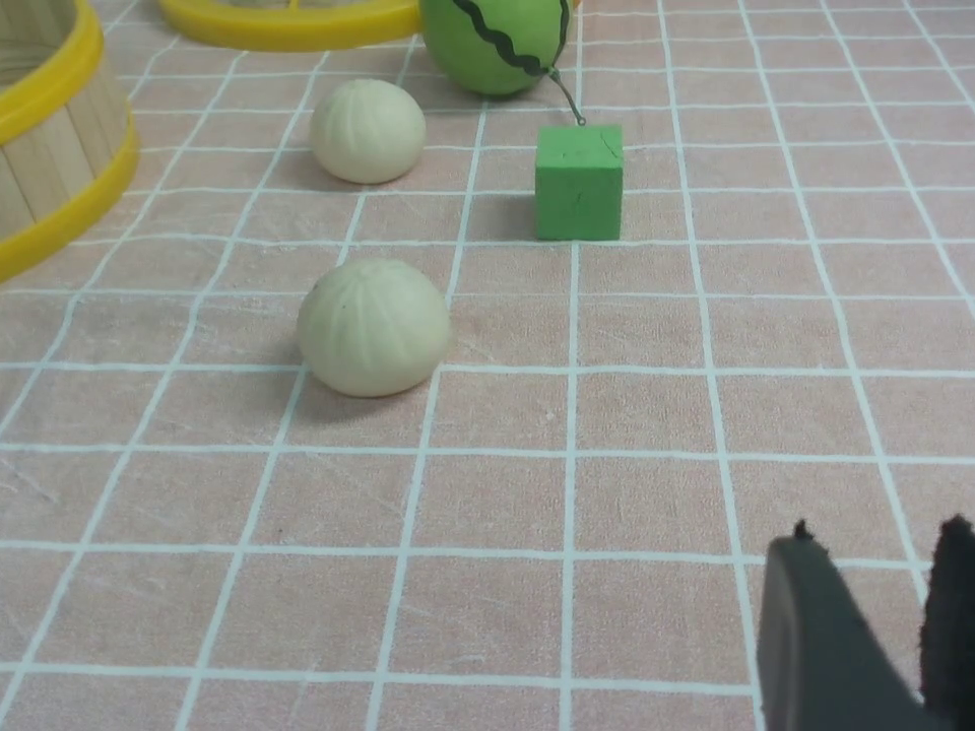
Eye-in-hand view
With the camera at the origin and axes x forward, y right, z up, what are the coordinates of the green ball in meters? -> 0.450, -0.008, 0.167
